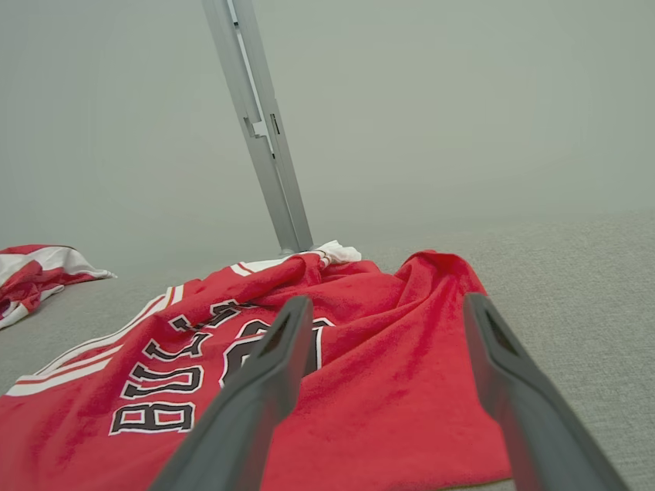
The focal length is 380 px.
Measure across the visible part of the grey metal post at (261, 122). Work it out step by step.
Real size ≈ 7.5 cm
Edges: (241, 129), (280, 117)
Size in the image = √((280 - 241)² + (129 - 117)²) = 41 px
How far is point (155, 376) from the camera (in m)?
0.287
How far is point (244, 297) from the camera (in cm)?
32.1
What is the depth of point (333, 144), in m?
0.695
